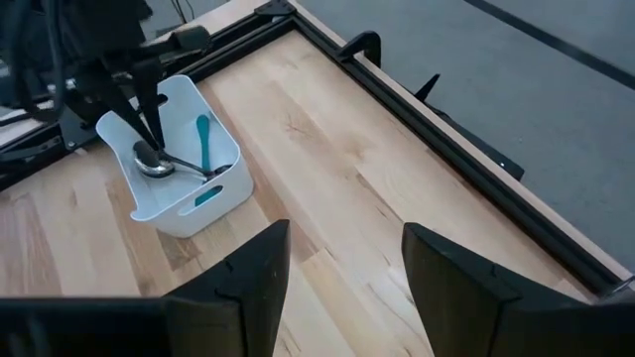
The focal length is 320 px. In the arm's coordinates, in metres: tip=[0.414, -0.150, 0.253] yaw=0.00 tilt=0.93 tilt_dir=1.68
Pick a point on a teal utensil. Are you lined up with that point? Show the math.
Teal utensil: at (203, 139)
Going straight down, the gripper lands at: (366, 334)
Offset right in the picture ≈ -0.216 m
Offset up in the picture ≈ 0.260 m
Picture right, in the arm's axes = (cos(yaw), sin(yaw)) = (cos(0.00), sin(0.00)) = (1.000, 0.000)
Picture up, in the arm's axes = (-sin(yaw), cos(yaw)) = (0.000, 1.000)
Move = offset right × picture right + offset up × picture up = -0.216 × (1.000, 0.000) + 0.260 × (0.000, 1.000) = (-0.216, 0.260) m
Target = tip + move = (0.414, -0.150) + (-0.216, 0.260) = (0.198, 0.110) m
Length of the move = √((-0.216)² + 0.260²) = 0.338 m
Lined up (within 0.02 m)? 0.338 ≥ 0.02, so no
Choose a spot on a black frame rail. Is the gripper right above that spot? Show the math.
Black frame rail: at (454, 157)
Going straight down, the gripper lands at: (366, 334)
Offset right in the picture ≈ 0.125 m
Offset up in the picture ≈ 0.197 m
Picture right, in the arm's axes = (cos(yaw), sin(yaw)) = (cos(0.00), sin(0.00)) = (1.000, 0.000)
Picture up, in the arm's axes = (-sin(yaw), cos(yaw)) = (0.000, 1.000)
Move = offset right × picture right + offset up × picture up = 0.125 × (1.000, 0.000) + 0.197 × (0.000, 1.000) = (0.125, 0.197) m
Target = tip + move = (0.414, -0.150) + (0.125, 0.197) = (0.539, 0.047) m
Length of the move = √(0.125² + 0.197²) = 0.233 m
Lined up (within 0.02 m)? 0.233 ≥ 0.02, so no
